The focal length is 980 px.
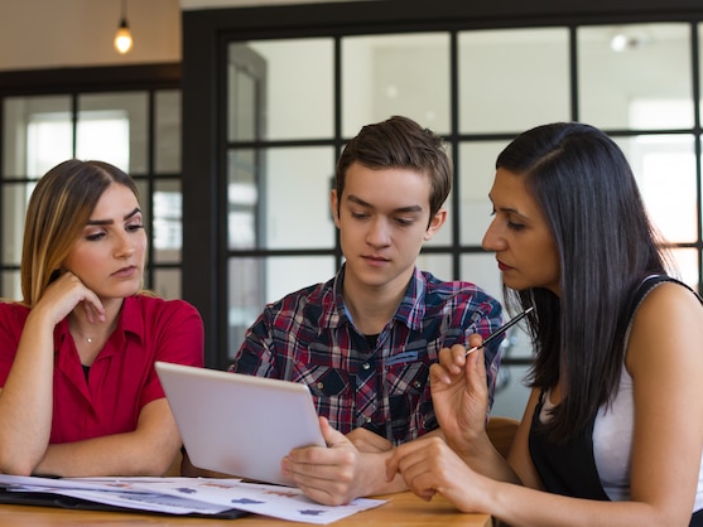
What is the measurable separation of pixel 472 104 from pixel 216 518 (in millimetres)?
3048

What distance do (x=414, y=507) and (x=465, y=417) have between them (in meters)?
0.24

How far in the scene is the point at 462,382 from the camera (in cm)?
162

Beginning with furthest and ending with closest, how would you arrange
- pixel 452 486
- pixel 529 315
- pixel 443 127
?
1. pixel 443 127
2. pixel 529 315
3. pixel 452 486

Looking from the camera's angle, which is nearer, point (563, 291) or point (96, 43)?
point (563, 291)

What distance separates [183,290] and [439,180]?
2.36 metres

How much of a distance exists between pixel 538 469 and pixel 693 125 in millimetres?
2693

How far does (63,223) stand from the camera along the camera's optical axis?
76.5 inches

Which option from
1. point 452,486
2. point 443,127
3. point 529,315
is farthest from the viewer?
point 443,127

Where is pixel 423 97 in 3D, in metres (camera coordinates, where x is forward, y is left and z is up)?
(4.13, -0.30, 0.70)

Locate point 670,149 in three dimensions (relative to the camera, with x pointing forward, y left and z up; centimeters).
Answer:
(396, -130, 46)

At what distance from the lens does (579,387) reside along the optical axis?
149 cm

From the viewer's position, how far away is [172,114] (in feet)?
15.6

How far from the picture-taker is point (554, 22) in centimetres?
397

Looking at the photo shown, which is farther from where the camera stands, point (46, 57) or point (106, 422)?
point (46, 57)

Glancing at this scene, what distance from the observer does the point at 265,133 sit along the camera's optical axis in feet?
13.9

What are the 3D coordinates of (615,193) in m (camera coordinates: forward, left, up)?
(1.49, -0.40, 0.11)

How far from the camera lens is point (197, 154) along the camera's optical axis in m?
4.11

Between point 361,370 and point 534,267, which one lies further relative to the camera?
point 361,370

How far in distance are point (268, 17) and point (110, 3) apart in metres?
1.00

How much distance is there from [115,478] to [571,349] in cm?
76

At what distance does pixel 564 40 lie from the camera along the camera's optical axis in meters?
4.01

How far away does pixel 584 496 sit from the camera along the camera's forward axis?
61.2 inches
